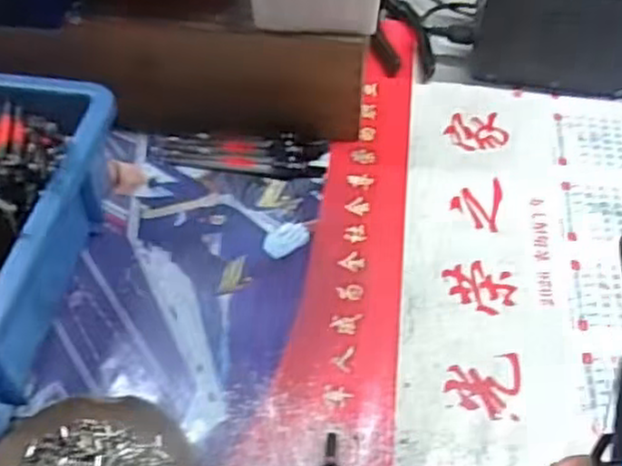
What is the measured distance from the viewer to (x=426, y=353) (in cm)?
47.8

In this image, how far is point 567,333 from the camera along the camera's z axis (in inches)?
18.99

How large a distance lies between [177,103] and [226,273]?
0.542ft

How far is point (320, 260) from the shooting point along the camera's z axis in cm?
53.4

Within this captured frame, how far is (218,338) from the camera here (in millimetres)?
493

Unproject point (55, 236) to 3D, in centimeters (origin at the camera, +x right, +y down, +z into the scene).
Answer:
(-15.9, 0.3, 48.3)

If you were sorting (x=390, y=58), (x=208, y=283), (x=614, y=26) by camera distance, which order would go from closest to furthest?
(x=208, y=283), (x=614, y=26), (x=390, y=58)

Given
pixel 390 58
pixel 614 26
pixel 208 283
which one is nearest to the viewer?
pixel 208 283

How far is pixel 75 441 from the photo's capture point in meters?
0.44

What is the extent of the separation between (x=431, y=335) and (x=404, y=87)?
262 mm

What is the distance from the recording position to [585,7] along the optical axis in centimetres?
58.0

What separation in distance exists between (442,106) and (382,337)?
250 mm

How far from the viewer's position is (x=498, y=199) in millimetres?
570

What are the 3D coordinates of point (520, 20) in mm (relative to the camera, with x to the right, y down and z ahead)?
(179, -180, 610)

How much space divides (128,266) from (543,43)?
1.284 feet

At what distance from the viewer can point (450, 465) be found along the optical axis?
0.42 metres

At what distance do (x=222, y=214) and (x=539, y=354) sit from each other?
25.9 cm

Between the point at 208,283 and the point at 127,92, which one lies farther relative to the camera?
the point at 127,92

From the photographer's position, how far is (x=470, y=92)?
657mm

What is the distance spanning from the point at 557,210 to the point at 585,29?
0.16 m

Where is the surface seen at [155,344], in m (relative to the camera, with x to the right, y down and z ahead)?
(-0.101, 0.075, 0.491)

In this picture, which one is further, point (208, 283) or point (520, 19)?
point (520, 19)

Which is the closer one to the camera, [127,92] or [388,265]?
[388,265]
